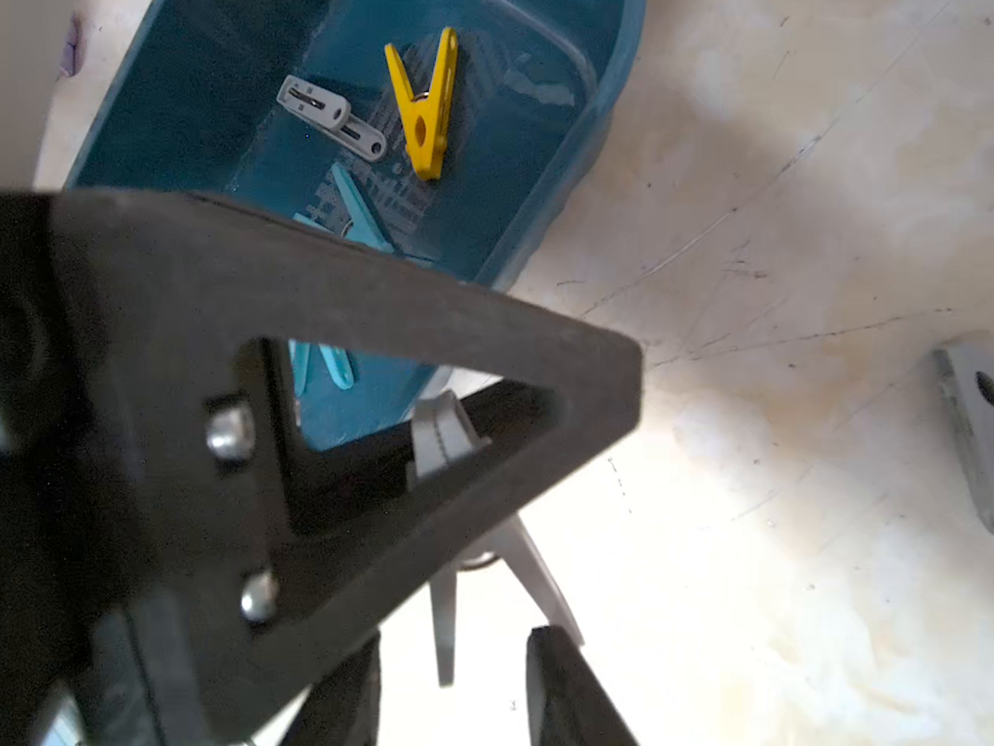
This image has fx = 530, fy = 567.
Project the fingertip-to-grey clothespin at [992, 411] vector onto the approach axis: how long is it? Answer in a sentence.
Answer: The grey clothespin at [992, 411] is 7.7 cm ahead.
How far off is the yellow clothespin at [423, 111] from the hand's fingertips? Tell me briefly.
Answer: About 19.0 cm from the yellow clothespin at [423, 111].
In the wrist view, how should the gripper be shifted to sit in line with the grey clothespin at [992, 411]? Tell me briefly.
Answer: 15.8 cm right and 0.7 cm up, roughly.
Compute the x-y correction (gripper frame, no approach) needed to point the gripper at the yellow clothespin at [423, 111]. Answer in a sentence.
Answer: You'd move 1.5 cm left and 7.9 cm up.
